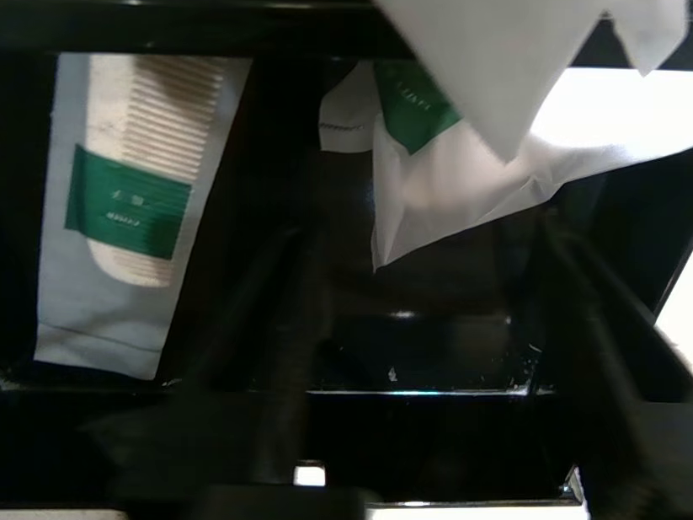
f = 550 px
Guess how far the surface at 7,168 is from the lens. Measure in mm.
Close to 154mm.
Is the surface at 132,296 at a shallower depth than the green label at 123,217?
No
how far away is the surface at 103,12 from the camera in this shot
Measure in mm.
It's roughly 73mm from the lens.
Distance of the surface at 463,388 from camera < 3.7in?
No
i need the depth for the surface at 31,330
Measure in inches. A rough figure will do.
The depth is 7in.
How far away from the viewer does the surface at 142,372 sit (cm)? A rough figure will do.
Roughly 20cm.
